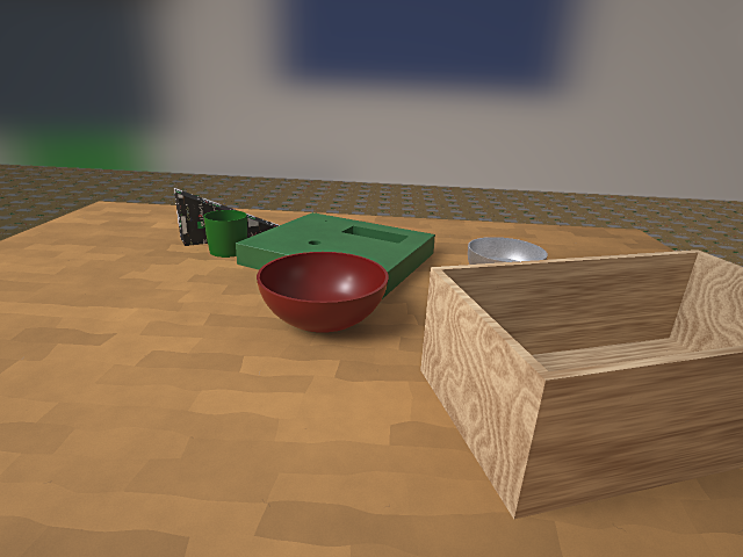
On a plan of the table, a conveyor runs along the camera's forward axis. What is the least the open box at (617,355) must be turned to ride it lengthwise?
74°

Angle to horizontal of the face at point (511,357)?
89°

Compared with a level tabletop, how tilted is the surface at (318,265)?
73°

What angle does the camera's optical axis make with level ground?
23°

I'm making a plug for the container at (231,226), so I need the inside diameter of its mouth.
55 mm

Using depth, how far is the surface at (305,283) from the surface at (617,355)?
325 mm

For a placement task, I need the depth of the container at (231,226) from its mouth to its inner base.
50 mm

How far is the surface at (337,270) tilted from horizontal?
66°

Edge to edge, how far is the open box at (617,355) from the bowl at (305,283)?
64 mm

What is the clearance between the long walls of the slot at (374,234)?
38 mm

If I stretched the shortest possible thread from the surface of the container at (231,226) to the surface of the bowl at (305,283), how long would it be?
153 mm

